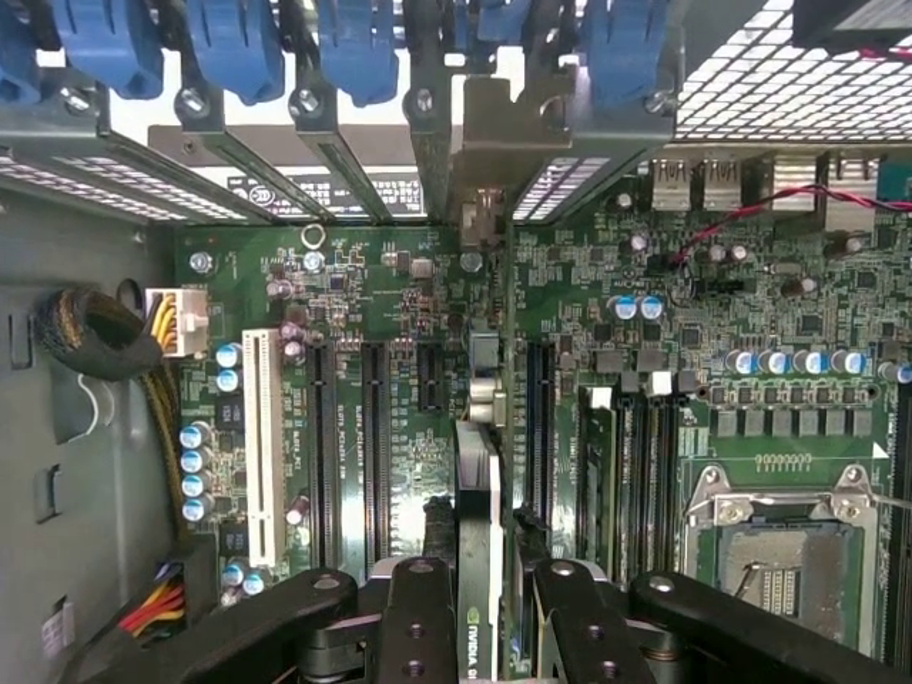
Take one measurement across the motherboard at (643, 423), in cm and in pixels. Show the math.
Physical size ≈ 27.2 cm
Edge pixels: (182, 402), (896, 435)
Size in the image = sqrt((896 - 182)^2 + (435 - 402)^2) = 715 px
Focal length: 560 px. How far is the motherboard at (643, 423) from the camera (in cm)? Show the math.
Distance from the camera = focal length * physical size / size in the image = 560 * 27.2 / 715 = 21.3 cm
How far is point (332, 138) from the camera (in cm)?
10.6
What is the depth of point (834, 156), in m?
0.176
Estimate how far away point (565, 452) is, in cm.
21.2
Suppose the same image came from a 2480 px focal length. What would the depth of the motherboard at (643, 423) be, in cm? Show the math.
Distance from the camera = focal length * physical size / size in the image = 2480 * 27.2 / 715 = 94.3 cm
